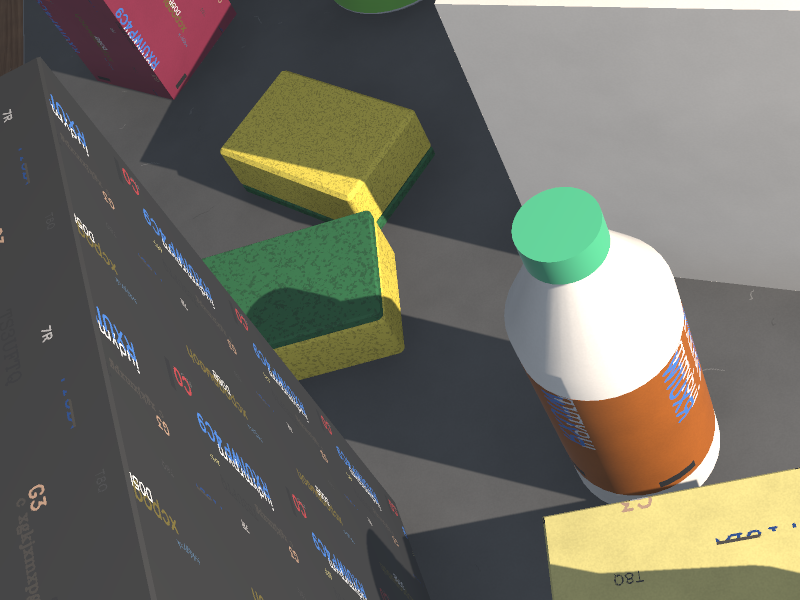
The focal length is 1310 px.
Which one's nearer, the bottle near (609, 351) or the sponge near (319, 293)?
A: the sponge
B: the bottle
B
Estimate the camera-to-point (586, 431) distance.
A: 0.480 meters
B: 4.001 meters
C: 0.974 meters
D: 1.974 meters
A
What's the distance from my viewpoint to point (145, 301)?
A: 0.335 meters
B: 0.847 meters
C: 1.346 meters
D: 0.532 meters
A
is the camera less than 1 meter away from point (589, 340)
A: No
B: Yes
B
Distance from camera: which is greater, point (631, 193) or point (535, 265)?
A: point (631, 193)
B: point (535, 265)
A
